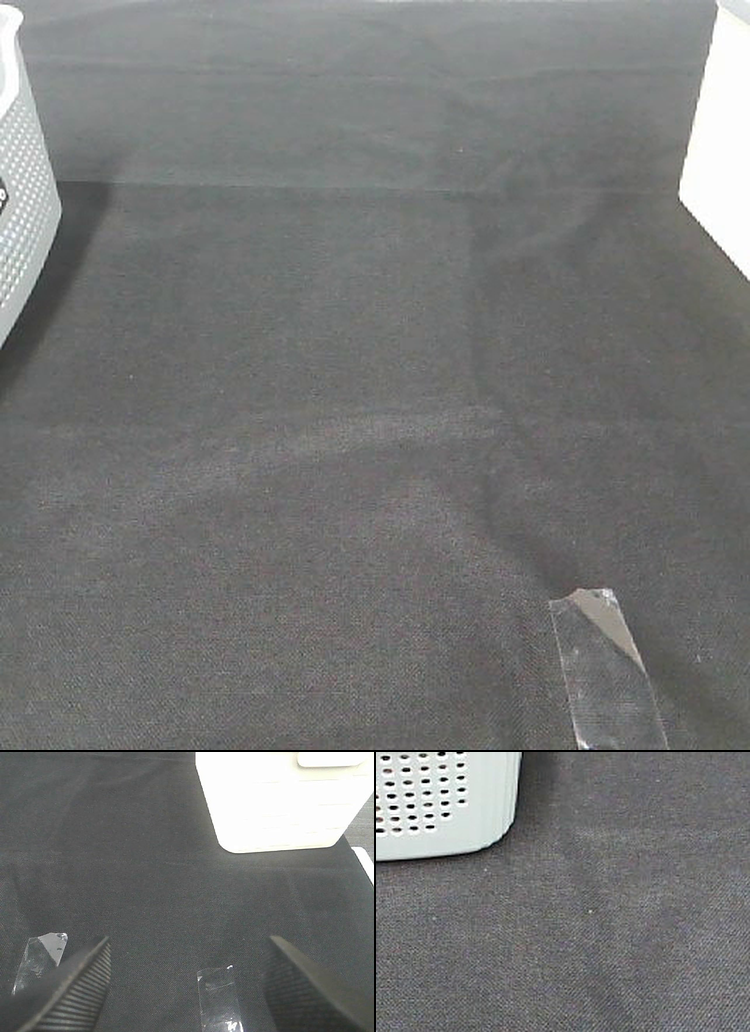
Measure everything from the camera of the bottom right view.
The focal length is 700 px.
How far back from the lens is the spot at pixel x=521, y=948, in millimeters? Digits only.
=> 400
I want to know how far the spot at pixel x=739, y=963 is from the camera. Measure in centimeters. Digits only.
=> 40.4
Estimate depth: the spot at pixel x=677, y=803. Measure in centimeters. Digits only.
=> 48.4
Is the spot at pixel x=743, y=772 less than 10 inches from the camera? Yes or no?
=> no
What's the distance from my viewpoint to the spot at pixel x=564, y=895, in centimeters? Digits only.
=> 42.6
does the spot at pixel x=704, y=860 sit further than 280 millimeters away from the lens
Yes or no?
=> yes
